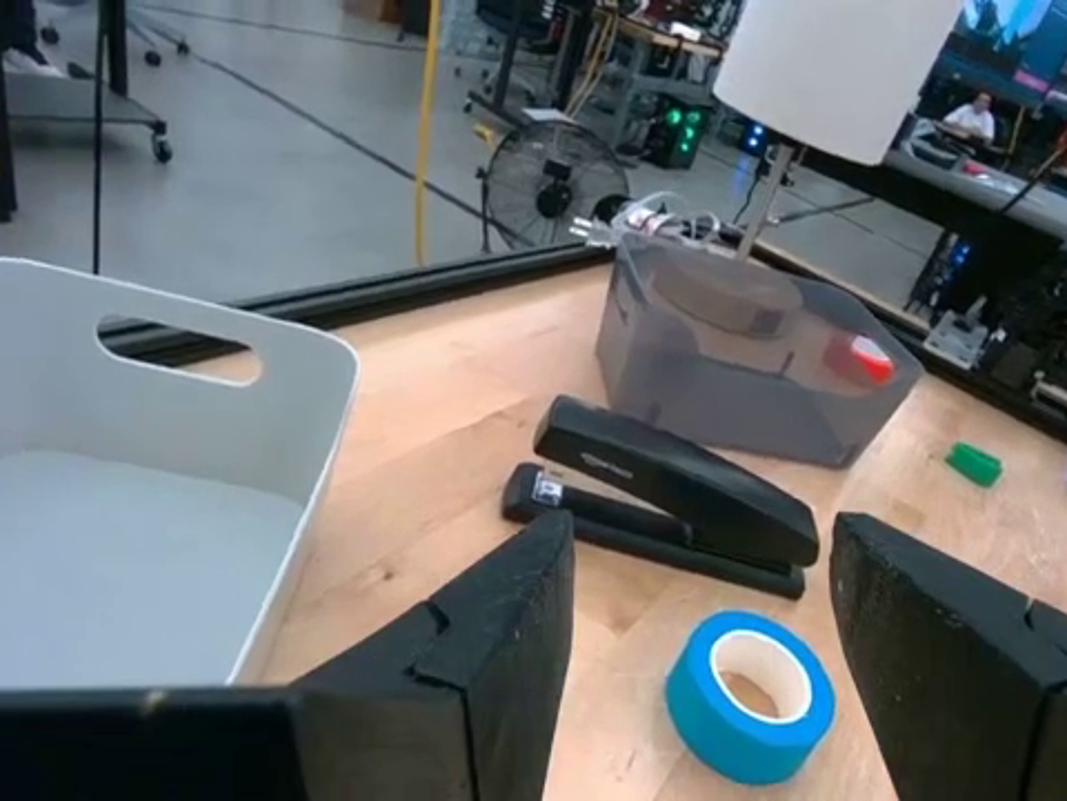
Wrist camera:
If the camera swivels sideways, in which direction, right or left, does the blue tape roll seen at [754, 746] get centred before it is lost?
=> right
Which way should a virtual pan shift the view, right or left, so that the blue tape roll seen at [754, 746] drifts toward the edge?
=> left
